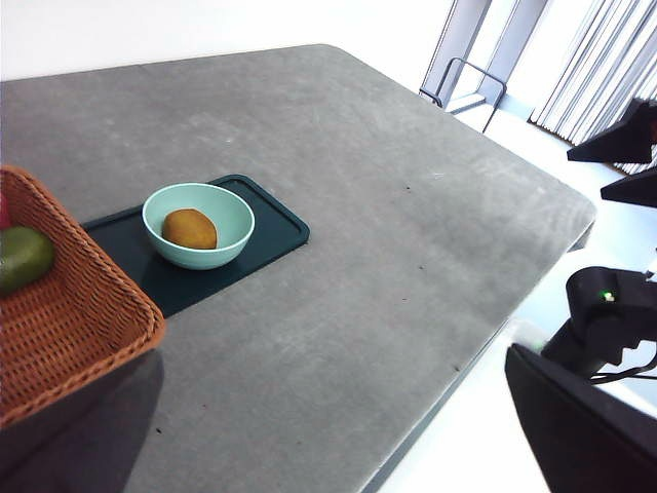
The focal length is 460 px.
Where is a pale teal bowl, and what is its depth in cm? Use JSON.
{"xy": [231, 215], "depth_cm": 57.3}
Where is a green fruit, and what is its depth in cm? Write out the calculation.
Pixel: (26, 249)
Edges: (27, 227), (27, 283)
Size in pixels = 283 - 227 = 56 px
True size: about 5.4 cm
Distance = focal length * true size / size in pixels = 460 * 5.4 / 56 = 44.4 cm
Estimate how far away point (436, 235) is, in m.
0.724
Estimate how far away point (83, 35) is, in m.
0.771
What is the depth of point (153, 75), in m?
0.858
